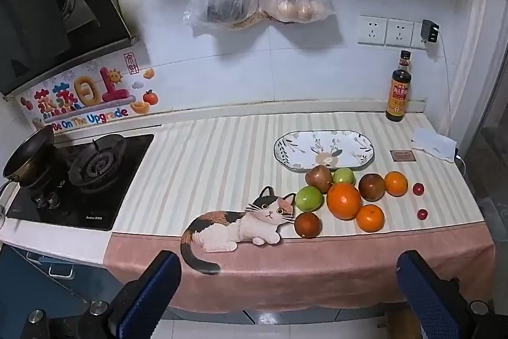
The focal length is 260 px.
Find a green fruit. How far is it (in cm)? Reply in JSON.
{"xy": [308, 200], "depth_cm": 57.4}
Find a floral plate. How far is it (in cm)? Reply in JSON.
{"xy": [296, 149], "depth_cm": 73.6}
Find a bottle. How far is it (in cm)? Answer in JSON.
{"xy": [401, 78], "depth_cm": 71.2}
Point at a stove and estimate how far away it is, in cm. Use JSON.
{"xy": [80, 190], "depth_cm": 67.0}
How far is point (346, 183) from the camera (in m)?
0.579
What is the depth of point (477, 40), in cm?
51.7
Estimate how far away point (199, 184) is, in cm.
66.9
